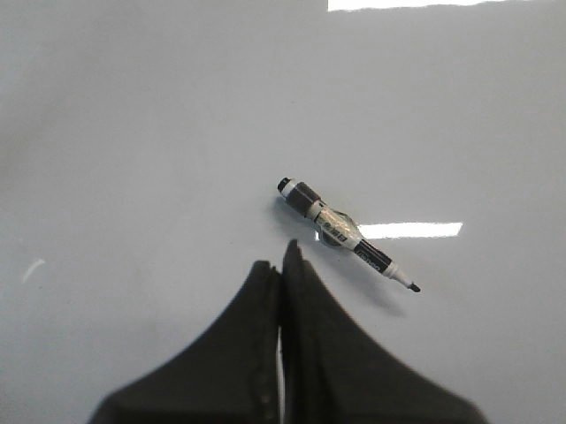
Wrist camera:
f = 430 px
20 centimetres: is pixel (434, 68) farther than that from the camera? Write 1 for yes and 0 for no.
1

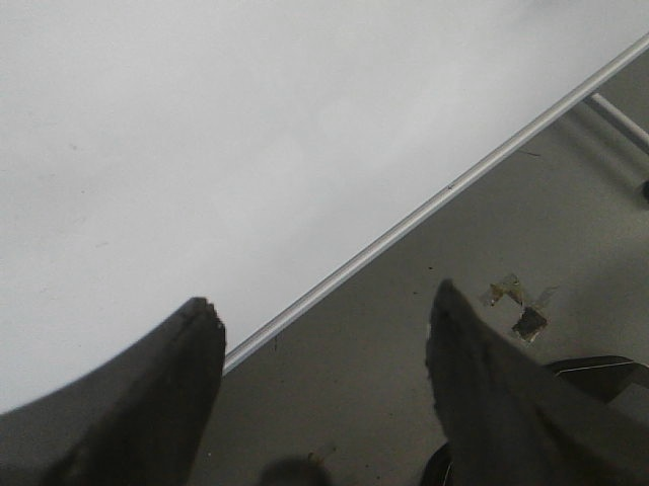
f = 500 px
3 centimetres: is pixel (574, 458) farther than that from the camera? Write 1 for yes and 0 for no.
1

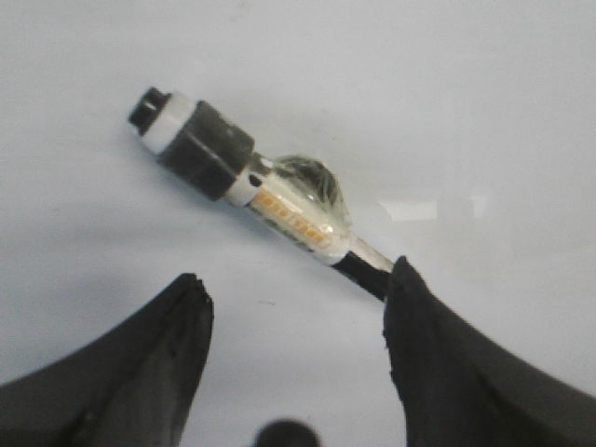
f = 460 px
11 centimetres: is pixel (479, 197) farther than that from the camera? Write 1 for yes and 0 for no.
1

